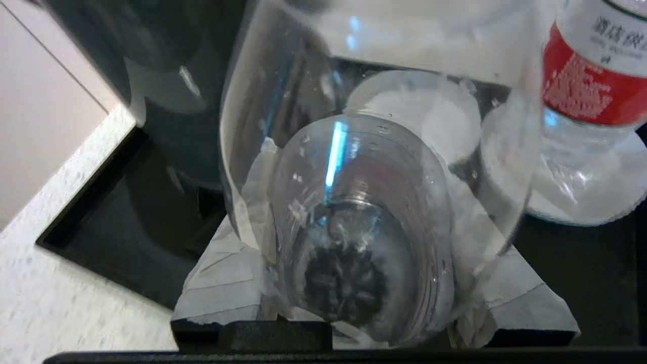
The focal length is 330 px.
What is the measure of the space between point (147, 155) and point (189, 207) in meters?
0.05

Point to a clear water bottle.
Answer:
(353,167)

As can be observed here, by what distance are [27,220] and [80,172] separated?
4.3 cm

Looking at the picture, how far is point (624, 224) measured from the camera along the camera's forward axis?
0.20 meters

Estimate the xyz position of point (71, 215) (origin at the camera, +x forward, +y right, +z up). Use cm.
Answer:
(20.4, -16.1, -2.0)

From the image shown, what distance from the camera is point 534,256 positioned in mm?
197

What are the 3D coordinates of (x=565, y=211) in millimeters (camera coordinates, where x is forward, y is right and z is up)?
(203, 150, -17)

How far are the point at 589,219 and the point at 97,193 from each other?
1.037 feet

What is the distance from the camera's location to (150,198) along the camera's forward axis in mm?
214

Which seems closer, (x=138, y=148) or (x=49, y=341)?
(x=49, y=341)

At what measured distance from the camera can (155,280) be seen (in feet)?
0.63

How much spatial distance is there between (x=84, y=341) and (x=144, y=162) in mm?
114

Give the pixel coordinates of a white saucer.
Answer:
[601, 202]

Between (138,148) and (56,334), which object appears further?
(138,148)

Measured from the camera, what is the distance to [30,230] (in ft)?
0.68

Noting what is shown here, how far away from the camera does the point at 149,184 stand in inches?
8.61

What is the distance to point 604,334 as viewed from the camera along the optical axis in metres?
0.18

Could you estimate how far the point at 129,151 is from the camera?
23.2cm
